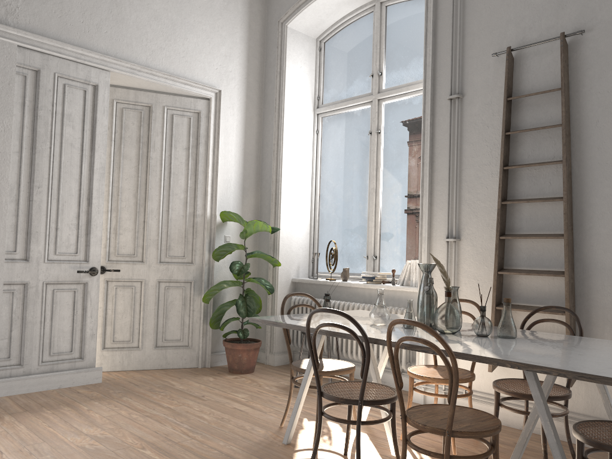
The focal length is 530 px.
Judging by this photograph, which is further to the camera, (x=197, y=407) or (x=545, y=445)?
(x=197, y=407)

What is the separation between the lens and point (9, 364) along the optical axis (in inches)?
168

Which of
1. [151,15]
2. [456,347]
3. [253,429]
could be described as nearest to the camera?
[456,347]

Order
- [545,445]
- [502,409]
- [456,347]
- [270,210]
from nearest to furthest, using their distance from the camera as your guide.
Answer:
1. [456,347]
2. [545,445]
3. [502,409]
4. [270,210]

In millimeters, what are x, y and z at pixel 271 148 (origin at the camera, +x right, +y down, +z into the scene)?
(-386, -906, 5962)

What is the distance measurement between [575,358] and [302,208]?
13.2 ft

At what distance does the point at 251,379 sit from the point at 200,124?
264 cm

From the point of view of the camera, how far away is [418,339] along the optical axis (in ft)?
7.64

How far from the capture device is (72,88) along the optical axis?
15.3 feet

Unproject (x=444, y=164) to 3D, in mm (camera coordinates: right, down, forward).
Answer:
(1136, -537, 4374)

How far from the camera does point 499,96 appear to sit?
13.3ft

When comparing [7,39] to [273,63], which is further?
[273,63]

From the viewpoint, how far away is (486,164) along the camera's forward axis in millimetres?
4104

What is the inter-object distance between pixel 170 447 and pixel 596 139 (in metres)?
3.38

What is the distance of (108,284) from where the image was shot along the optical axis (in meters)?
5.20

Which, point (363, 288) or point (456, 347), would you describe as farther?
point (363, 288)

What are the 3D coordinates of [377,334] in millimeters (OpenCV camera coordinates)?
(378, 557, 2799)

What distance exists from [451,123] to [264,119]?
246 cm

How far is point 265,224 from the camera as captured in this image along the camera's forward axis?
5219mm

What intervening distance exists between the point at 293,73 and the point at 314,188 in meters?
1.30

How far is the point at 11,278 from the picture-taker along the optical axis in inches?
168

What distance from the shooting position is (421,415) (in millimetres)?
2495

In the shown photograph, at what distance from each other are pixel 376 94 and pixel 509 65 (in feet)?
5.81
